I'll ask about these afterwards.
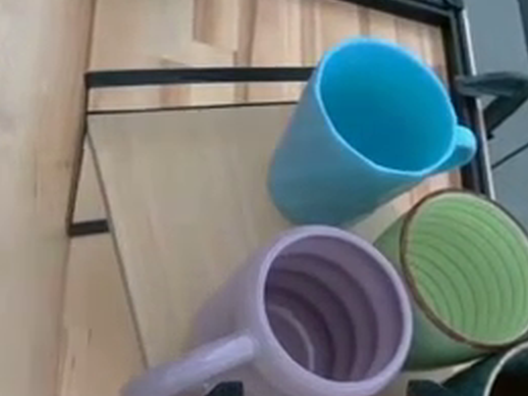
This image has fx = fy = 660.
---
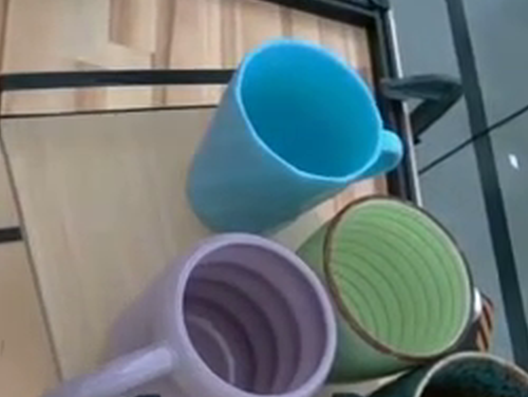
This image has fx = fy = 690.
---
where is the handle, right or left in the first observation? left
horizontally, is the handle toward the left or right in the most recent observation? left
